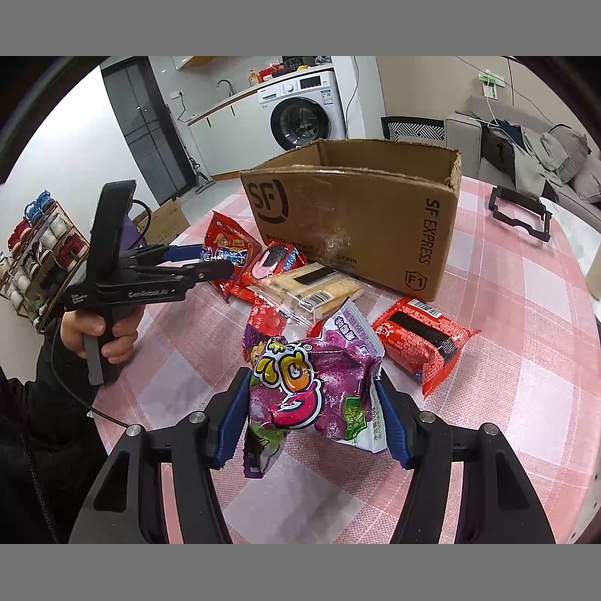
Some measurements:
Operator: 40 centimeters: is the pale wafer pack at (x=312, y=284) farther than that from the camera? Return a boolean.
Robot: false
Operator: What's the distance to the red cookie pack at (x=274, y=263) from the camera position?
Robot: 21 centimeters
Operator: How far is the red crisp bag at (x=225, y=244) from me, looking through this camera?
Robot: 22 centimeters
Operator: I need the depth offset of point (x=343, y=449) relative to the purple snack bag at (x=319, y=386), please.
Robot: 4 centimeters
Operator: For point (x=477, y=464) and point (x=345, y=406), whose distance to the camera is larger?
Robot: point (x=345, y=406)
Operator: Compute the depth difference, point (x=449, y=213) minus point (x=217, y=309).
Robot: -13 centimeters
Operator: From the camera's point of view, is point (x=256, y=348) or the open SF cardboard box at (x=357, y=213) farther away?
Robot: the open SF cardboard box at (x=357, y=213)
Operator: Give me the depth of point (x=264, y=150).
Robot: 172 centimeters
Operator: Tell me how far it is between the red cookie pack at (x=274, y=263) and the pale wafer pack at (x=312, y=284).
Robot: 5 centimeters
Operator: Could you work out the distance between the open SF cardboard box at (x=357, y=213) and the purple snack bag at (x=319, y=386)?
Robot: 13 centimeters
